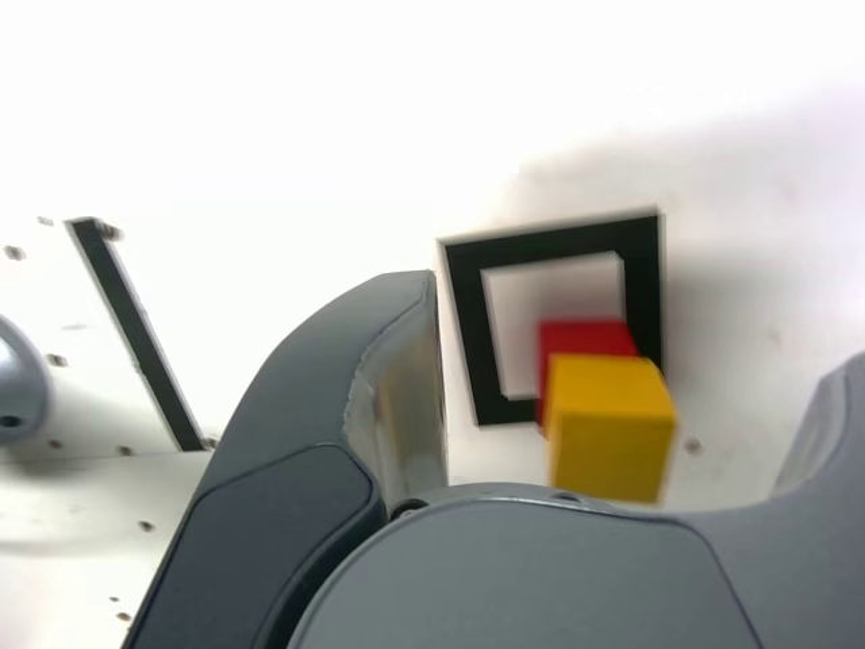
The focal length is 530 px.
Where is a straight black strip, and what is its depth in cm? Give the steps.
Position in the image: (106, 271)
Edge pixels: (80, 219), (195, 449)
Apparent size = √((195 - 80)² + (449 - 219)²) = 257 px
Real size ≈ 14.8 cm
Distance from the camera = focal length × real size / apparent size = 530 × 14.8 / 257 = 30.5 cm
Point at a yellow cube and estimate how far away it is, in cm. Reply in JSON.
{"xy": [611, 413], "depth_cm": 18.8}
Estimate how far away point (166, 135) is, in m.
0.244
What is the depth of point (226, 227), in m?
0.260
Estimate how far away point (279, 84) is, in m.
0.226
